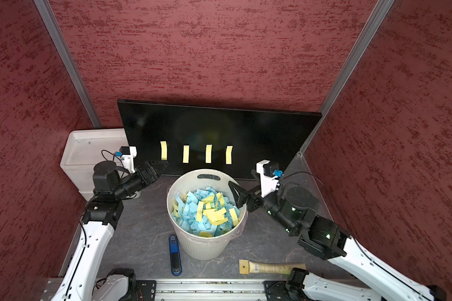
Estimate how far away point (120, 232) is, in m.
0.899
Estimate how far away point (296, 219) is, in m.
0.443
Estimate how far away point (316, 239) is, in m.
0.446
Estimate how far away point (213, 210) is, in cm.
71.4
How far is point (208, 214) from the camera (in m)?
0.704
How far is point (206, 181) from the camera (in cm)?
79.4
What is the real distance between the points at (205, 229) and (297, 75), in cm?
79.4
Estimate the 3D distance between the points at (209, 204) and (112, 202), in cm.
31.8
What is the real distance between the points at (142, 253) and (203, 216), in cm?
34.1
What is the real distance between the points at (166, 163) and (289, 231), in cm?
39.9
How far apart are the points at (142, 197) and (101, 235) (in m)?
0.545
